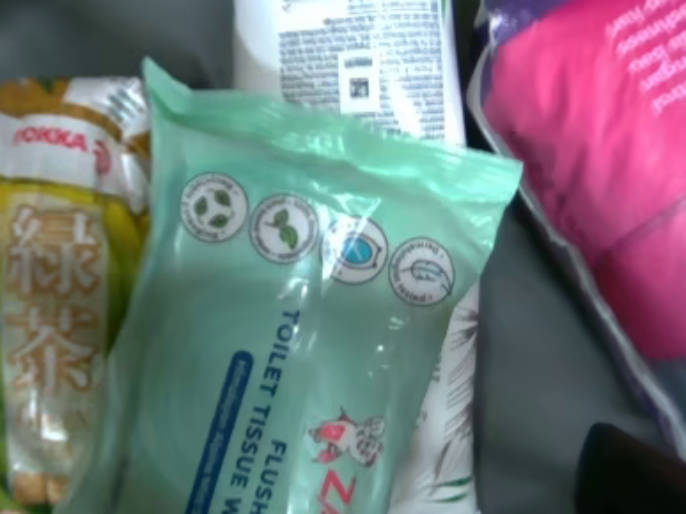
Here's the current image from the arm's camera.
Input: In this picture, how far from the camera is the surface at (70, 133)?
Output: 137mm
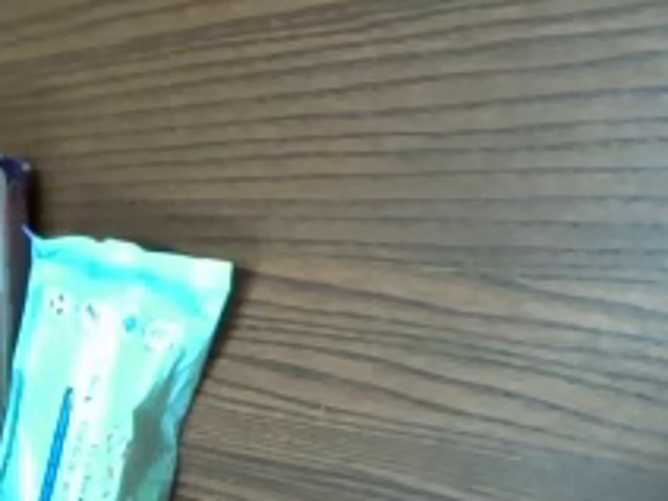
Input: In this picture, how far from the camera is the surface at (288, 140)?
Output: 374mm
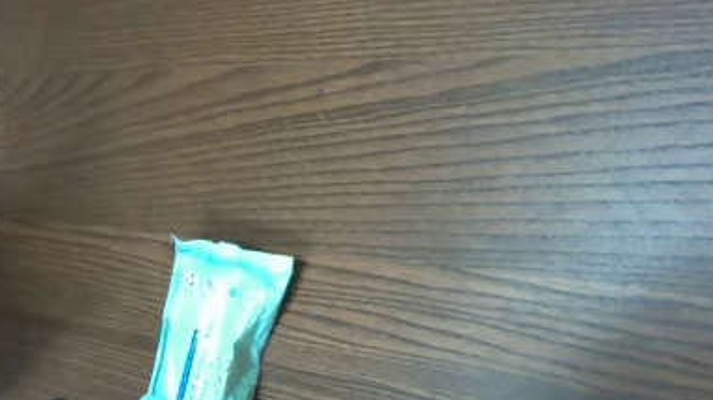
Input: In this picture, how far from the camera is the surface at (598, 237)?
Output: 305mm
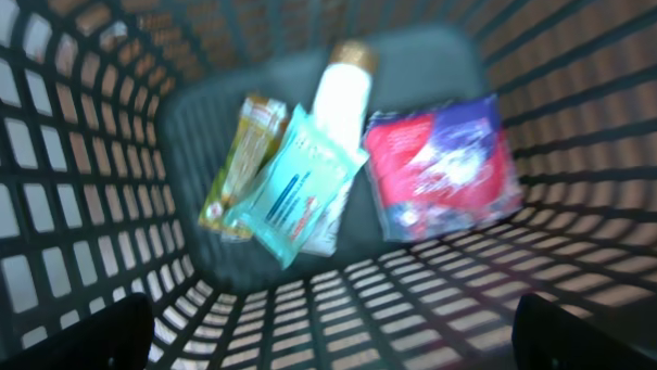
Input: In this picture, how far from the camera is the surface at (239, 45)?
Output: 323mm
